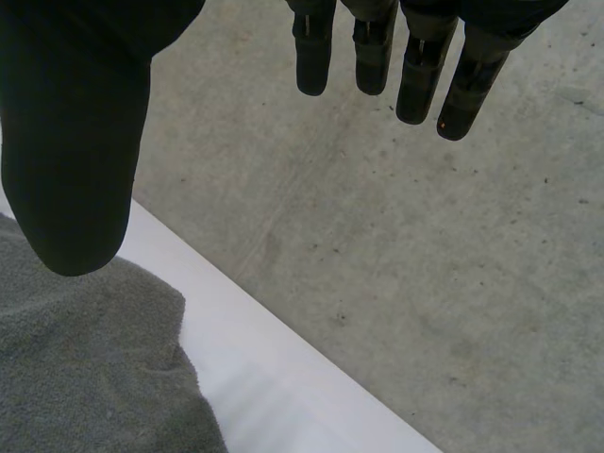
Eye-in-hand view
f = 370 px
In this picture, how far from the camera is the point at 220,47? 29.1 inches
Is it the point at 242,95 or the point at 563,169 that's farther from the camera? The point at 242,95
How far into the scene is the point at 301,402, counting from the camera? 19.9 inches
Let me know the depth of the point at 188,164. 30.0 inches
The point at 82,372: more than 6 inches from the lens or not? Yes
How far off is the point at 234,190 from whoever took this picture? 28.7 inches
